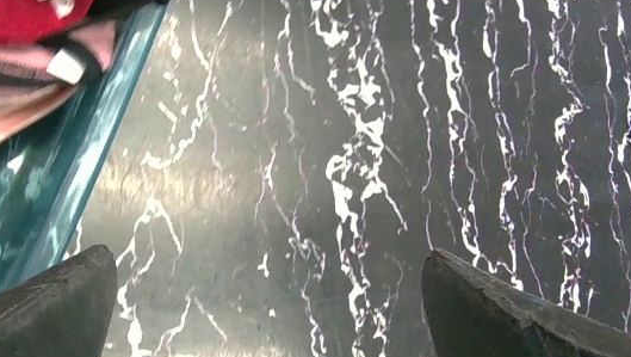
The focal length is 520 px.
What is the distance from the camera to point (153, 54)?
353 mm

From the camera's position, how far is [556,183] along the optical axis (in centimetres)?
55.0

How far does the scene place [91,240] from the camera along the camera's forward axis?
312 millimetres

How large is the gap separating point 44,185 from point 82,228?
0.114 ft

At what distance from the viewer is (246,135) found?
379mm

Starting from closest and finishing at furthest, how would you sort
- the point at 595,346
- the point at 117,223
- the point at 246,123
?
1. the point at 595,346
2. the point at 117,223
3. the point at 246,123

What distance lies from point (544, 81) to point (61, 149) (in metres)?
0.484

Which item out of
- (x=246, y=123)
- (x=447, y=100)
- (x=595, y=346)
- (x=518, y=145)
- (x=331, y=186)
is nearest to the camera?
(x=595, y=346)

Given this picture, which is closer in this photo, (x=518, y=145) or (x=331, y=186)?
(x=331, y=186)

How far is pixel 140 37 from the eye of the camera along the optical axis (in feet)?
0.865

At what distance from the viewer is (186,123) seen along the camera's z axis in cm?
35.7

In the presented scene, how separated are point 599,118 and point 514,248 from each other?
0.212 metres

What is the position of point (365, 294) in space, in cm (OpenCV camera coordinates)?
(3.9, 9.2, 41.1)

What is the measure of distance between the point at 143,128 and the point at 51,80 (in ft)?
0.334

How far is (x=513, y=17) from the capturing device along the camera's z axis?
1.821ft

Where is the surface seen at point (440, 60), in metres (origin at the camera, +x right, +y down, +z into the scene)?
(0.115, -0.109, 0.492)

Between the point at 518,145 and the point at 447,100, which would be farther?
the point at 518,145

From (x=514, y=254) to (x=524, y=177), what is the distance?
7.9 cm

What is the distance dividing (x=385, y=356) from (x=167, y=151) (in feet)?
0.768

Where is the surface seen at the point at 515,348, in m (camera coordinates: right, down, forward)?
(0.036, 0.031, 0.095)

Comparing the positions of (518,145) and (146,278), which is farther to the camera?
(518,145)

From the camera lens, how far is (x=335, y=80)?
1.404ft

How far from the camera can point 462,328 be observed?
12.1 centimetres
